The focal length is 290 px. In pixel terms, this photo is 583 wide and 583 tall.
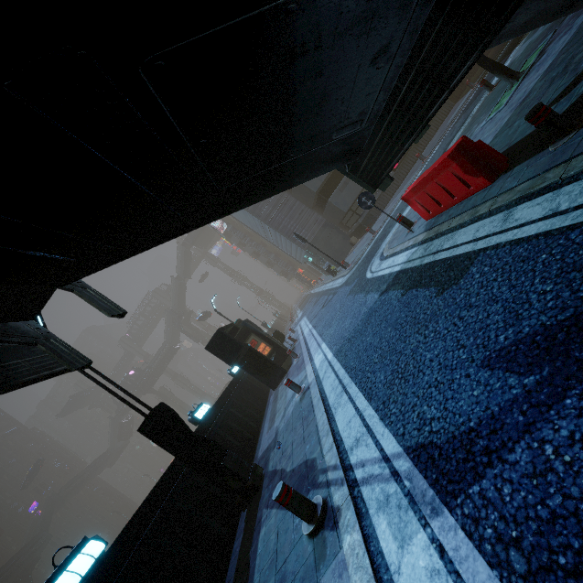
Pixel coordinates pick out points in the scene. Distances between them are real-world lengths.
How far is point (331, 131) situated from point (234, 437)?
9.18 meters

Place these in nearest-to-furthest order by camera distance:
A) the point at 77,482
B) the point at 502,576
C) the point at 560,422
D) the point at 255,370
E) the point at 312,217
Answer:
the point at 502,576
the point at 560,422
the point at 255,370
the point at 312,217
the point at 77,482

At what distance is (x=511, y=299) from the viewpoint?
2961 millimetres

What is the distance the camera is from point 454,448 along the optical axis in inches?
97.2

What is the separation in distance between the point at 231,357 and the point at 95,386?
257 ft

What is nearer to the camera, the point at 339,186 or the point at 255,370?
the point at 255,370

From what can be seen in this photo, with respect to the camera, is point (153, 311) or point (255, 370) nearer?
point (255, 370)

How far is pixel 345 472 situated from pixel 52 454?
278ft

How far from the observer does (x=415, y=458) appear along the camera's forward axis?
9.23ft

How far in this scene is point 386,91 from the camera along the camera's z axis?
3522 millimetres

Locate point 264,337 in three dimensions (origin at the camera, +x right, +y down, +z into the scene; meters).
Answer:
(-1.63, 2.72, 17.43)

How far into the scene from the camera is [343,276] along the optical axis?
1770cm

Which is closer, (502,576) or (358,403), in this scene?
(502,576)

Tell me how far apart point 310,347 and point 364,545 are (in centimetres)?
990

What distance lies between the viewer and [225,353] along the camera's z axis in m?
13.3

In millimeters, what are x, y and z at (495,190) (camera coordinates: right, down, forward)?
(3392, -1673, 4859)

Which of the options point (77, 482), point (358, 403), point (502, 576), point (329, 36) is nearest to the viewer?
point (502, 576)

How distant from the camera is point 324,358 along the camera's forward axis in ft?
29.0

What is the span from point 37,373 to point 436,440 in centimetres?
622

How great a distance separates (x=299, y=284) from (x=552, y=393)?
250 ft

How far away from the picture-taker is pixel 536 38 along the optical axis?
9.31m

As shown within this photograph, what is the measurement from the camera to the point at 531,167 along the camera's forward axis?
421 cm

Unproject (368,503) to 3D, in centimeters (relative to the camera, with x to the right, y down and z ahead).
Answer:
(80, 222, 306)
